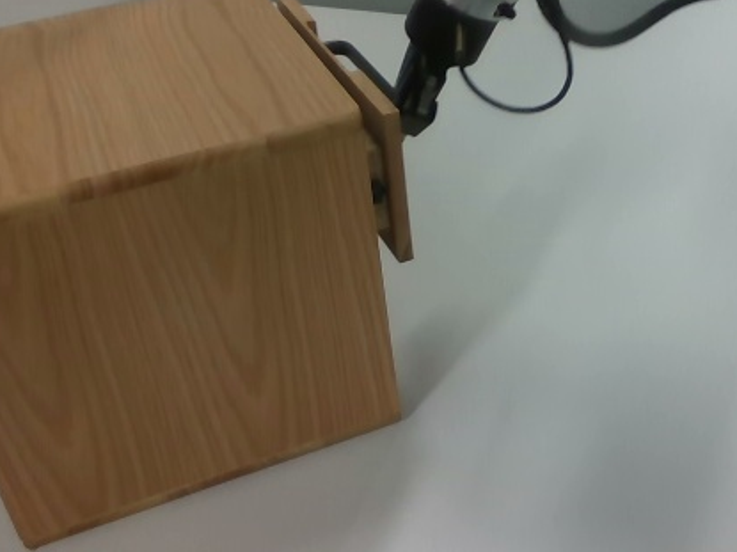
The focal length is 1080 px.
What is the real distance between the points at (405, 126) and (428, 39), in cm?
9.3
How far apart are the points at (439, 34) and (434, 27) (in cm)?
0.8
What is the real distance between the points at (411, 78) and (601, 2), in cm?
24.1
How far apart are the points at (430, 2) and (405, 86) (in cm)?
9.0
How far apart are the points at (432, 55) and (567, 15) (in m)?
0.174
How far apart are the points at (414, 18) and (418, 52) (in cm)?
5.3
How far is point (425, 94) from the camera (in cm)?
96.3
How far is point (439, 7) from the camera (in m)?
0.929
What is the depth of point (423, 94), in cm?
96.3
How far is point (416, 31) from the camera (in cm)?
95.1
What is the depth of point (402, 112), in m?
0.978
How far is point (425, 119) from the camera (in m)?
0.971
